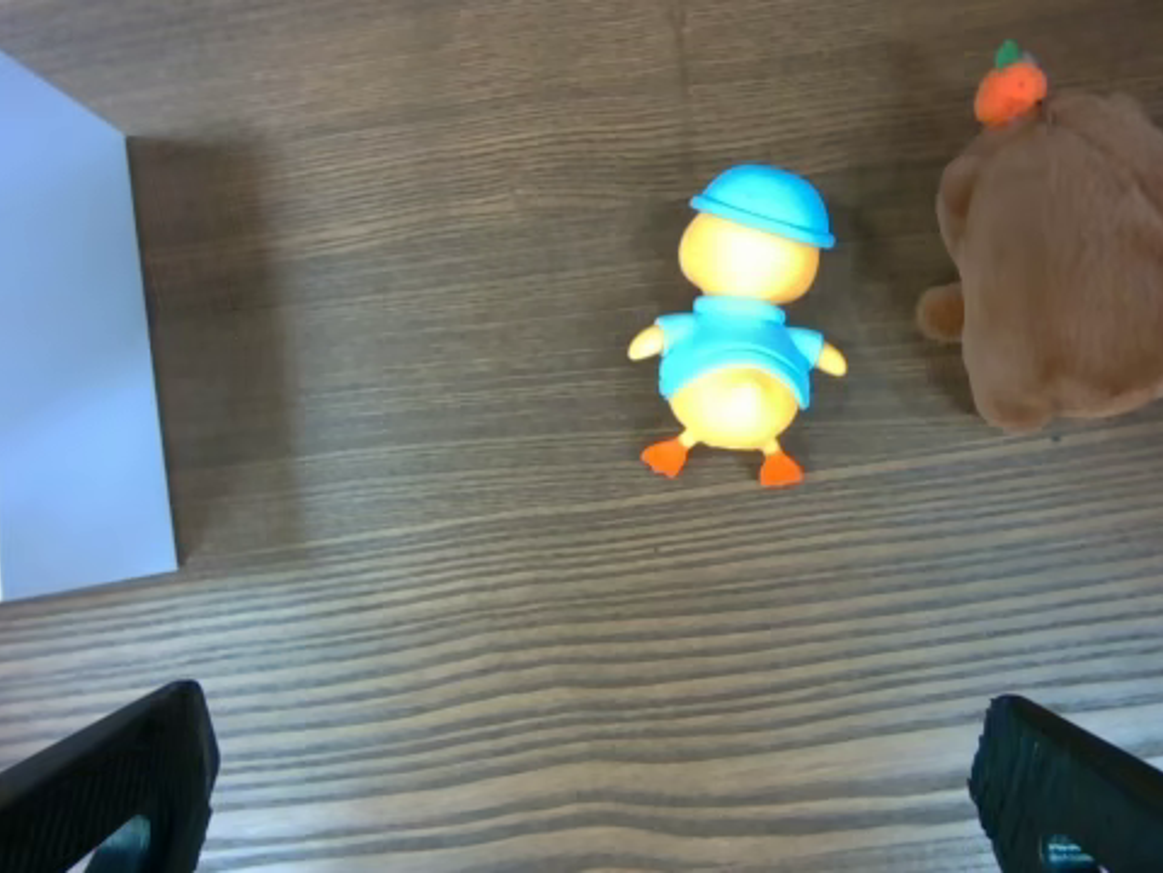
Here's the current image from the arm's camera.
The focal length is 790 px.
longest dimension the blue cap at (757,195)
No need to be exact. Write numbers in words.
four centimetres
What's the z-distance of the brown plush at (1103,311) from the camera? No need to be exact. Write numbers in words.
twenty-four centimetres
